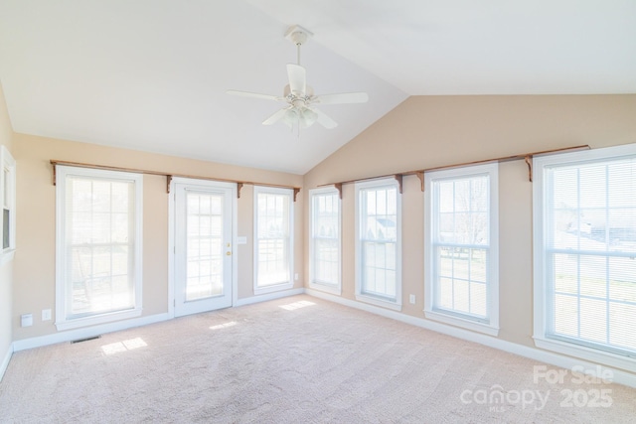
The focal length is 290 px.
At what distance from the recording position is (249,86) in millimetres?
3398

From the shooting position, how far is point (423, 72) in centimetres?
318

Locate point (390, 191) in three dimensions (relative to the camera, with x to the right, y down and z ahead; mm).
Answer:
(1133, -328, 4609)

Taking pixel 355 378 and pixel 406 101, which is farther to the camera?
pixel 406 101

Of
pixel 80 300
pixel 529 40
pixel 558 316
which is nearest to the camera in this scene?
pixel 529 40

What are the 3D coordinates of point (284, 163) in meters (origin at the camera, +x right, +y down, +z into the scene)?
(-0.63, -0.92, 5.51)

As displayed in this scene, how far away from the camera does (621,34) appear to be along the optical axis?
1.76 m

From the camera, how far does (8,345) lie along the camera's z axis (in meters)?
3.09

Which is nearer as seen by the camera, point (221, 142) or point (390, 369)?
point (390, 369)

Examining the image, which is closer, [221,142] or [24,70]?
[24,70]

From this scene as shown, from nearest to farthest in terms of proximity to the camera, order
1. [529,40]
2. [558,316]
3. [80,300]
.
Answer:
[529,40] → [558,316] → [80,300]

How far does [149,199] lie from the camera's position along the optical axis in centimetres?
427

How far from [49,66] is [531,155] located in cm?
482

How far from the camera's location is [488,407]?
2346mm

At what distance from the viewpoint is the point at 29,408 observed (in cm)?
232

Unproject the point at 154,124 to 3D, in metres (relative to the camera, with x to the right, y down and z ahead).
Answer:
(-2.09, -1.12, 3.74)

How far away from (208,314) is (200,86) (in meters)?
3.37

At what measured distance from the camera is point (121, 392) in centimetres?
254

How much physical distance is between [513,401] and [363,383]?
4.02 ft

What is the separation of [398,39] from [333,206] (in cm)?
336

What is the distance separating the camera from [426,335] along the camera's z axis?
3.82 meters

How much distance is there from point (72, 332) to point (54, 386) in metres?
1.26

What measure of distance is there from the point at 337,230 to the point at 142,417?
381 centimetres
